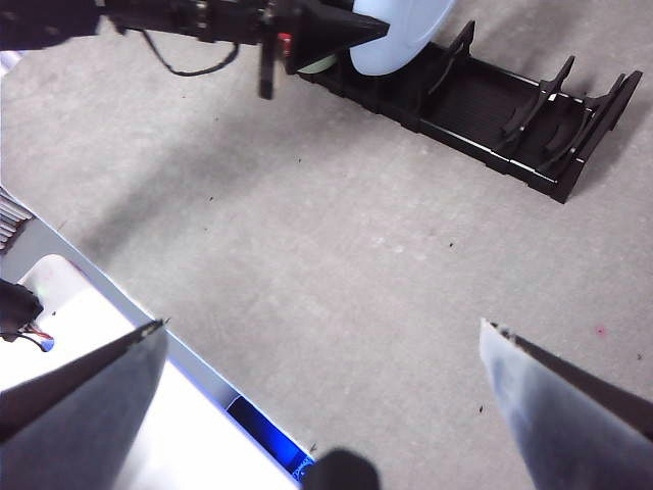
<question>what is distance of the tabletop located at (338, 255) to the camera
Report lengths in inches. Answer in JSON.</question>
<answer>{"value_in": 20.4}</answer>
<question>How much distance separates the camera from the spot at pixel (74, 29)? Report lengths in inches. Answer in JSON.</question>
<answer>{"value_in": 14.2}</answer>
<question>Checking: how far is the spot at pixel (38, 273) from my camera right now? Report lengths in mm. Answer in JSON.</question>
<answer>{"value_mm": 596}</answer>
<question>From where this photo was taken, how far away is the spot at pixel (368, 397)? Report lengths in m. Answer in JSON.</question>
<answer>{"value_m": 0.451}</answer>
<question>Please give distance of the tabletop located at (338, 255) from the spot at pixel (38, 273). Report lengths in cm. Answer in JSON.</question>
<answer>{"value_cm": 39.5}</answer>
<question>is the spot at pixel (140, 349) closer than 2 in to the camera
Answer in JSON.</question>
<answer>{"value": false}</answer>
